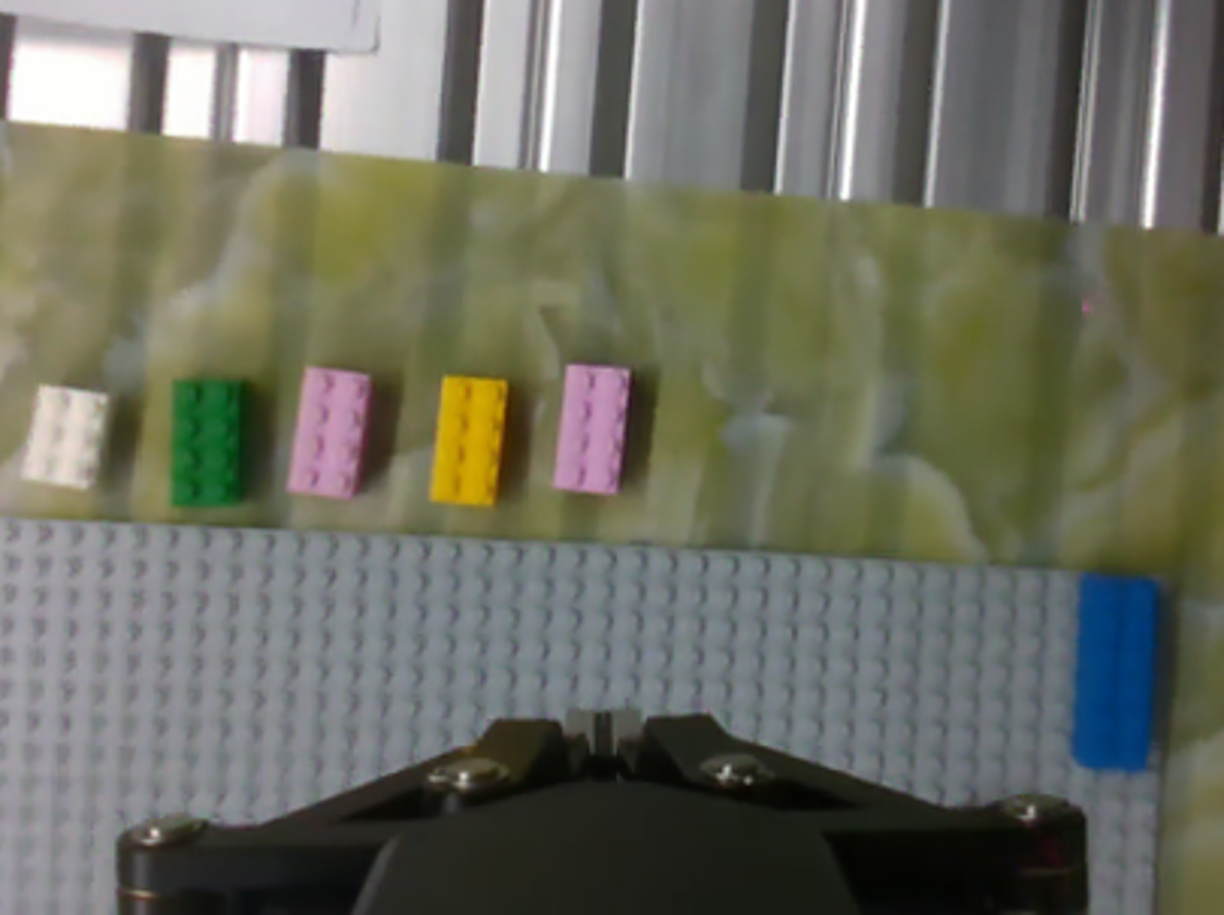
[request] How broad is the blue block @ (1116, 668)? Give it in mm. A rough figure will do. Leave out the unit.
[reply] 19
[request] What's the physical length of the blue block @ (1116, 668)? Give it in mm. A rough figure will do. Leave out the unit.
[reply] 47
